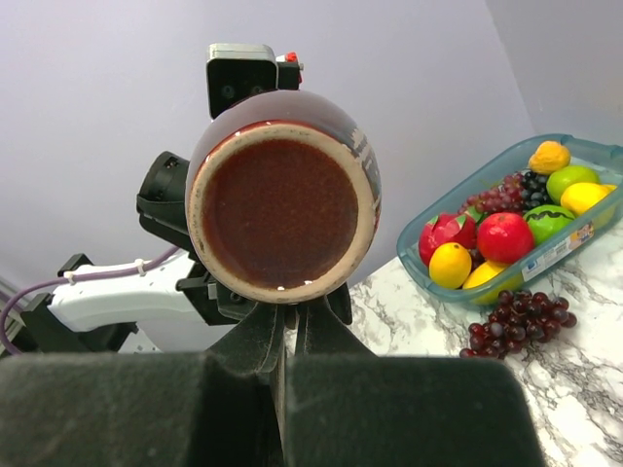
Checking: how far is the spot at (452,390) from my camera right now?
3.2 cm.

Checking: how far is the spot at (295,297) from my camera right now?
9.8 cm.

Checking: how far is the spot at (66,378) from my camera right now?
3.3 cm.

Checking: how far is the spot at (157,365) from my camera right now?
3.4 cm.

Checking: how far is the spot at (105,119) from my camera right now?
64.1 cm.

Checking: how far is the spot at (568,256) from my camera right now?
59.6 cm.

